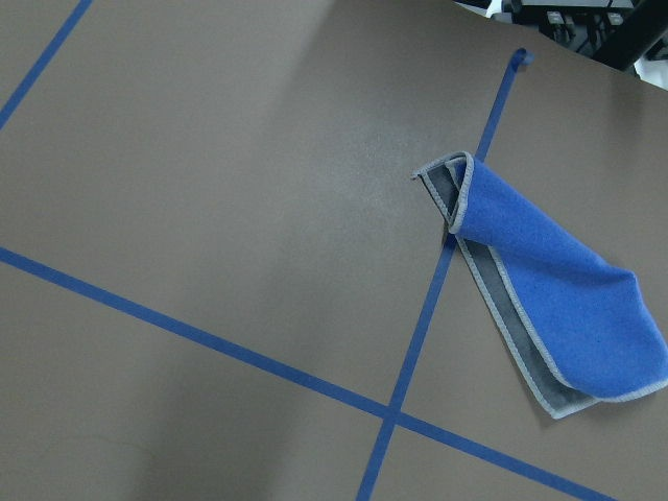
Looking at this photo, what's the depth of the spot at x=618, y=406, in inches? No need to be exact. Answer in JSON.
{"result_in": 16}

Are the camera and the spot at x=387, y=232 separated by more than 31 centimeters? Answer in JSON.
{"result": true}

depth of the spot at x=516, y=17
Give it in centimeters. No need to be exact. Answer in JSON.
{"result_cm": 58}

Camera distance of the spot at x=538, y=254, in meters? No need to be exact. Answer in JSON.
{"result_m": 0.42}

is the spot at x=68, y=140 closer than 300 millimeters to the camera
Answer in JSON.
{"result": false}

